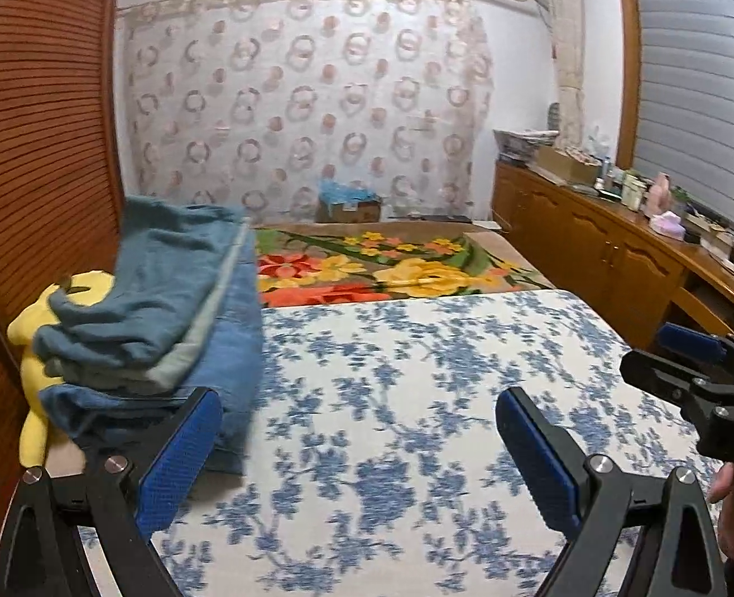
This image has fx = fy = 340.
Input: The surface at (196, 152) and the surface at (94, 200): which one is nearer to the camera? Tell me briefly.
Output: The surface at (94, 200), it seems.
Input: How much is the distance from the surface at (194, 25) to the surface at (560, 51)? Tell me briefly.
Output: Around 2.19 m.
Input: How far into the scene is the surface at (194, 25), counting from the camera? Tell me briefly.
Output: About 1.34 m.
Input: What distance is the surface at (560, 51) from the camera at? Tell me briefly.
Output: Somewhere near 1.47 m.
